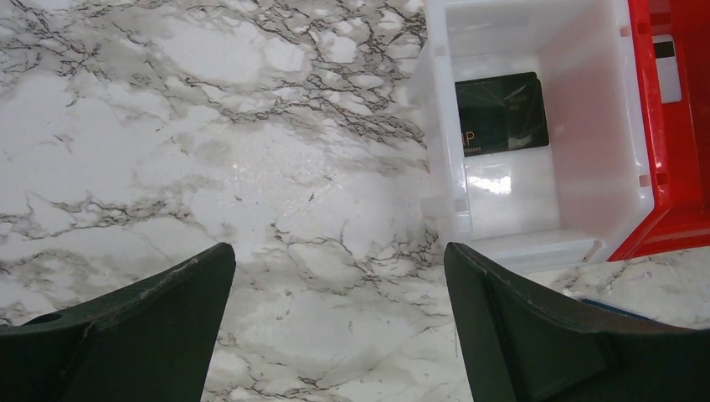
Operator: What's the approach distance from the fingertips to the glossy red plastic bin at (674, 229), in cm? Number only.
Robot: 6.0
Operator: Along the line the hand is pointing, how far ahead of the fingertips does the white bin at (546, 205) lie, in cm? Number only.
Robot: 10.0
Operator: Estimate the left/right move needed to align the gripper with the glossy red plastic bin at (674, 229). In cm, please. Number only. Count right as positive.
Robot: 22.2
